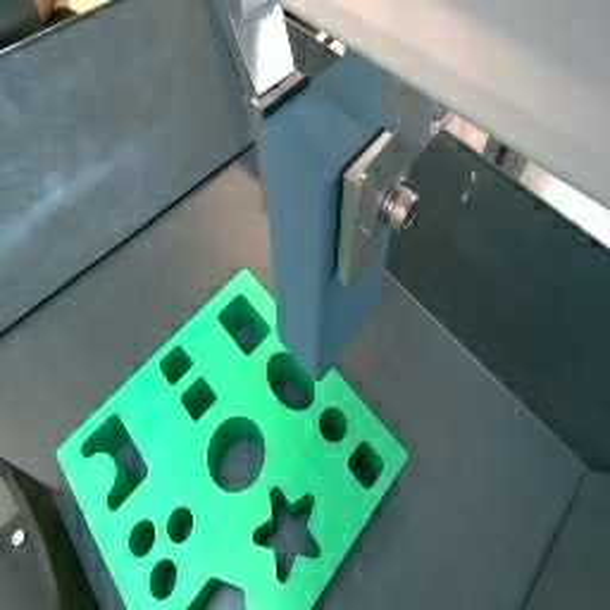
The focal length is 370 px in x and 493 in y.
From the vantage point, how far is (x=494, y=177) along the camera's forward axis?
32.7 centimetres

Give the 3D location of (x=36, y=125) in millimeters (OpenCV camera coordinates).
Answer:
(-317, -164, 446)

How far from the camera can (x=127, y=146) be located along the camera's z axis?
0.502 metres

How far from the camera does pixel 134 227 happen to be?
0.511 m

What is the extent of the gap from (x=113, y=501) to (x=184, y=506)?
2.68 inches

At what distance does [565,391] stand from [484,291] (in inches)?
4.10

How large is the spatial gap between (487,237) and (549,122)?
1.075 feet

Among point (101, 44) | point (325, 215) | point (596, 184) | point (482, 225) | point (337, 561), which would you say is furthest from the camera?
point (101, 44)

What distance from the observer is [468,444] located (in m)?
0.389

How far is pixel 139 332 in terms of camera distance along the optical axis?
0.447 metres

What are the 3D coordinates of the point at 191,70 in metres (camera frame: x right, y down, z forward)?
(-0.155, -0.256, 0.538)

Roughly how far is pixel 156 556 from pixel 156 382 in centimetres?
11.9

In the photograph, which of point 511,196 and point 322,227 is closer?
point 322,227

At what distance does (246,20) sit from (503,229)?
1.004 ft

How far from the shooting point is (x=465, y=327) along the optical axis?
1.389 ft

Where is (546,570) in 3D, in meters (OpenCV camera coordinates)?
(0.222, 0.179, 0.330)

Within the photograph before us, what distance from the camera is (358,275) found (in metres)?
0.142

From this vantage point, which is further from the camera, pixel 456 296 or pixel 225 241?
pixel 225 241

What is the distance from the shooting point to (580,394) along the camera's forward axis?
1.153 feet

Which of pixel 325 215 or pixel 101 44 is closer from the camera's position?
pixel 325 215

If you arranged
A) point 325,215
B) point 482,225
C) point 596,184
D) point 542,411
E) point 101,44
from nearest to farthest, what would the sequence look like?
point 596,184, point 325,215, point 482,225, point 542,411, point 101,44

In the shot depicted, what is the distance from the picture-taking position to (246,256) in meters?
0.498

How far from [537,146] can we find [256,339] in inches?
15.30
